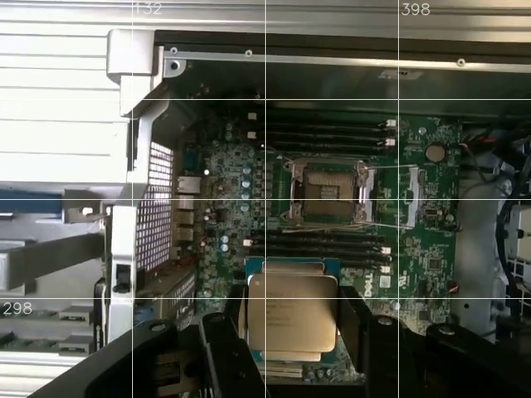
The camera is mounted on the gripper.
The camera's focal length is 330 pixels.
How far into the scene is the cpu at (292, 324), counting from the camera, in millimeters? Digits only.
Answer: 136
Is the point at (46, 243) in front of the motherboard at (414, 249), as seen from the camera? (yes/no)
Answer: Yes
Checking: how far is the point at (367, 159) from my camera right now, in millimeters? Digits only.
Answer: 363
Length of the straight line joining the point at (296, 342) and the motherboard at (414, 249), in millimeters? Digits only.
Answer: 275
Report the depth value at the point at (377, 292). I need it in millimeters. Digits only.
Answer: 364
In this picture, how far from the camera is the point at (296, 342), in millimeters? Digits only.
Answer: 135
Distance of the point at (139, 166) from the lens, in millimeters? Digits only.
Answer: 235
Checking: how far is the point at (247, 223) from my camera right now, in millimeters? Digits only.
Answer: 368
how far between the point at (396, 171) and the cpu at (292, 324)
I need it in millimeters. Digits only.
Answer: 278
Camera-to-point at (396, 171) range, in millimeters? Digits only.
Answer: 363
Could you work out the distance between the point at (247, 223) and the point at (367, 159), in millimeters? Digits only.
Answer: 151
